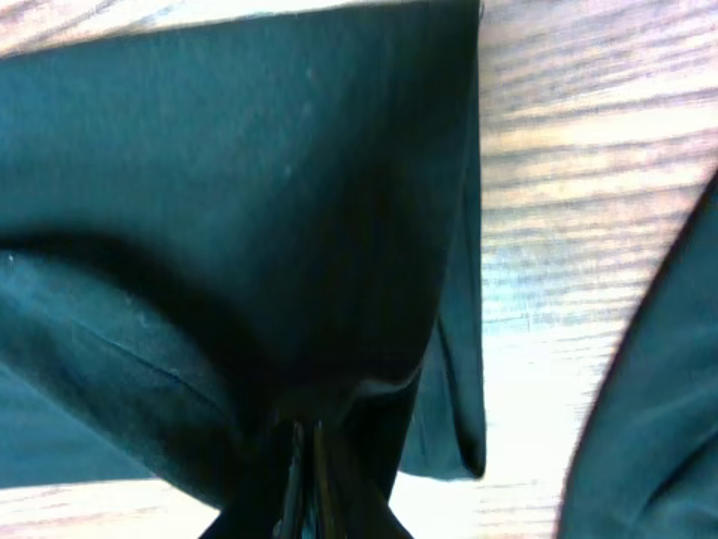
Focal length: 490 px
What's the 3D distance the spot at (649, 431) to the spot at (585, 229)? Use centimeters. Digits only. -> 9.1
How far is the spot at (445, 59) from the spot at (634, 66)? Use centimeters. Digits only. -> 5.1
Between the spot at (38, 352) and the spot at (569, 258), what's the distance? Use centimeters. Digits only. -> 22.4
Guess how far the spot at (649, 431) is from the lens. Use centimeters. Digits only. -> 19.8
